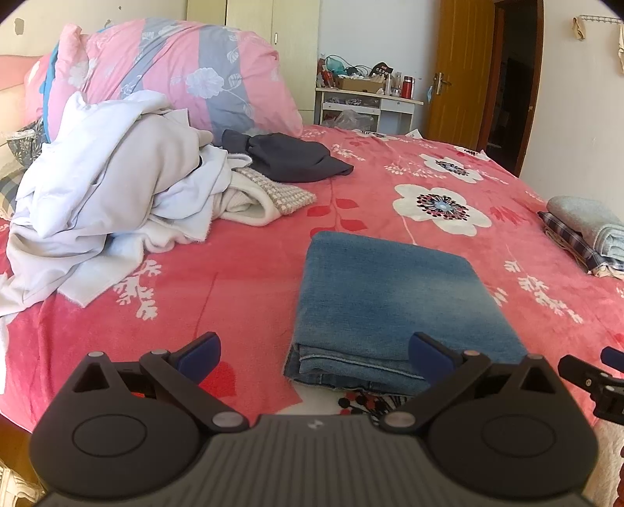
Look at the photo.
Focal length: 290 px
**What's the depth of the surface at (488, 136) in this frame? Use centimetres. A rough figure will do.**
255 cm

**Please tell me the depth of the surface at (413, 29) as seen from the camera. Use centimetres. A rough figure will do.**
183 cm

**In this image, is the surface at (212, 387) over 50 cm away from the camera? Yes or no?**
No

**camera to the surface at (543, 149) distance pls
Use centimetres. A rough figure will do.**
147 cm

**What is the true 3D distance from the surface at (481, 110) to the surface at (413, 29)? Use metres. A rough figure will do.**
1.00 m

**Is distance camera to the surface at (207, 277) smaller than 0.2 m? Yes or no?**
No

